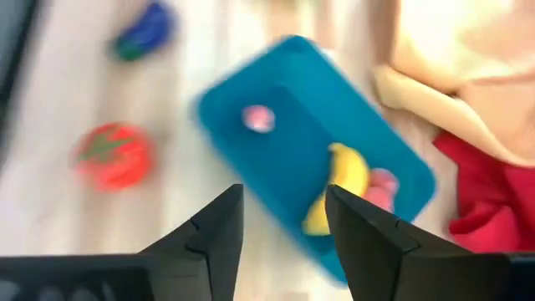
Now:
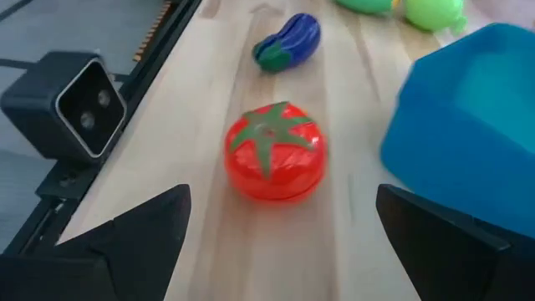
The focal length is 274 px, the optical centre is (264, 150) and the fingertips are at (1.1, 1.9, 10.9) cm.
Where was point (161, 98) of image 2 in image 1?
[38, 97]
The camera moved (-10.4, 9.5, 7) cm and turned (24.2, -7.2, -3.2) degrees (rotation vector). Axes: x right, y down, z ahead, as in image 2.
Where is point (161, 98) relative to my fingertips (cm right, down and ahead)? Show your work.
Match in image 1: (38, 97)
Lens distortion: small
Without the rotation = (38, 97) rotated by (-24.2, 7.2, 3.2) degrees = (91, 203)
Disparity in y = 203 − 98 = 105 px
Pixels from centre = 203 − 150 = 53 px
Depth = (focal length × move down − pixels from centre × move ahead) ÷ disparity = (274 × 9.5 − 53 × 7) ÷ 105 = (2603 − 371) ÷ 105 = 2232 ÷ 105 = 21.3 cm
Right of the camera = (x − centre x) × depth ÷ focal length = (161 − 264) × 21.3 ÷ 274 = -8.0 cm
Down from the camera = (y − centre y) × depth ÷ focal length = (98 − 150) × 21.3 ÷ 274 = -4.0 cm
From the fingertips = (right, down, depth) − fingertips = (-8.0, -4.0, 21.3) − (1.1, 1.9, 10.9) = (-9.1, -5.9, 10.4) cm
Would closing now pinch that exact spot? no
